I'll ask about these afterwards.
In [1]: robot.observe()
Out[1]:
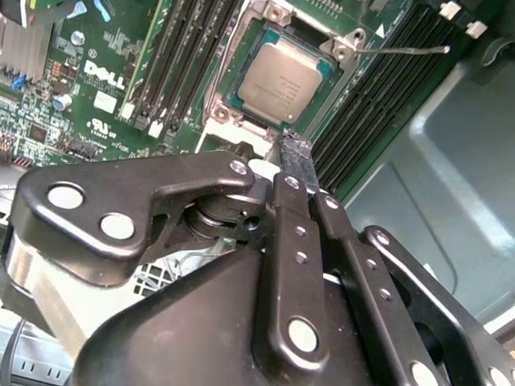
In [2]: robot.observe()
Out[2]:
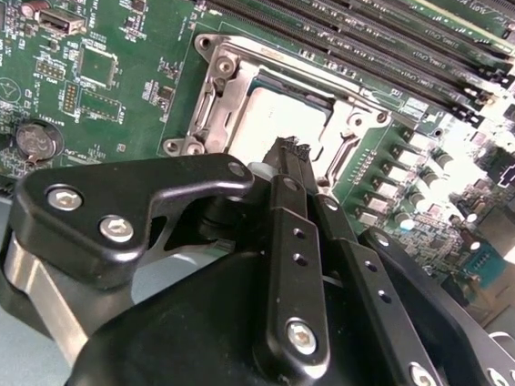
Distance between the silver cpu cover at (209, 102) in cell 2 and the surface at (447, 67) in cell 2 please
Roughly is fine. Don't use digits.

One hundred thirteen millimetres.

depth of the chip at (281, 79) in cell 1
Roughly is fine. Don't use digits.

Two hundred eighteen millimetres.

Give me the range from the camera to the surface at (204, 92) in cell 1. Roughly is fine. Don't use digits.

Two hundred thirty-two millimetres.

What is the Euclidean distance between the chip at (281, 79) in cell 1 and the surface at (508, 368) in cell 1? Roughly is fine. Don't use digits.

One hundred seventy-eight millimetres.

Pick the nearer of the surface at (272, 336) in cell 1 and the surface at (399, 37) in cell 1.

The surface at (272, 336) in cell 1.

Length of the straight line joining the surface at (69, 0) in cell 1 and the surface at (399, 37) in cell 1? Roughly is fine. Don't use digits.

One hundred eighty-one millimetres.

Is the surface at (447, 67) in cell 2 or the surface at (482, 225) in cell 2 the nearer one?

The surface at (447, 67) in cell 2.

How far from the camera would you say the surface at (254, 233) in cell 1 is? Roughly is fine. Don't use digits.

One hundred twelve millimetres.

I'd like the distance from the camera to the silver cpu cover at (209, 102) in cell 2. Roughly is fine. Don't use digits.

One hundred seventy-two millimetres.

